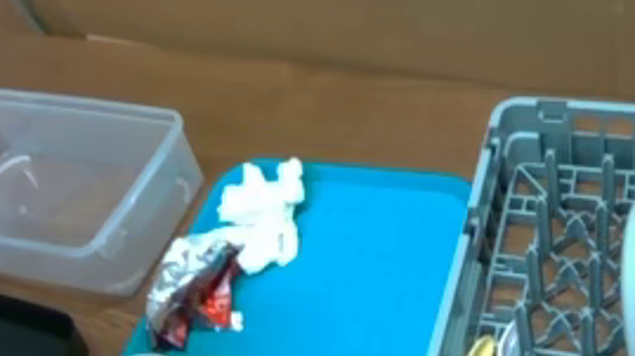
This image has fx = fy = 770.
What is the distance between the camera and the surface at (402, 251)? In cm, please. A rough figure will do.
Answer:
77 cm.
What's the length of the vector from the surface at (558, 34) to the surface at (293, 71)? In cm, please. A rough figure will do.
Answer:
36 cm.
Find the distance between the surface at (558, 34) and the camera. In cm, please. A rough figure will do.
Answer:
79 cm.
